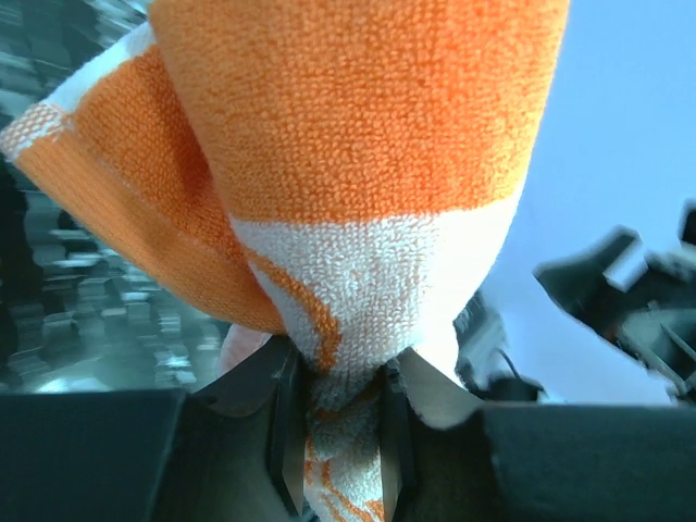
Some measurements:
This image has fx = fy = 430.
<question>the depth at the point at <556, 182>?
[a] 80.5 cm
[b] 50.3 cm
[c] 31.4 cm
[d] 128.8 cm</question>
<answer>a</answer>
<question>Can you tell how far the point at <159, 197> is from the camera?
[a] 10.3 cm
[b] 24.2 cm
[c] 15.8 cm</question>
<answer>a</answer>
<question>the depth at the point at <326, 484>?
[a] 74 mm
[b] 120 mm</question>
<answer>b</answer>
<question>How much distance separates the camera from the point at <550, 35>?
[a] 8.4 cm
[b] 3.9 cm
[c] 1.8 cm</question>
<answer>a</answer>
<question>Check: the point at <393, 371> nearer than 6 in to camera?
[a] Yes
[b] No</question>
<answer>a</answer>
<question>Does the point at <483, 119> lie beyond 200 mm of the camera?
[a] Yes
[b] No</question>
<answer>b</answer>
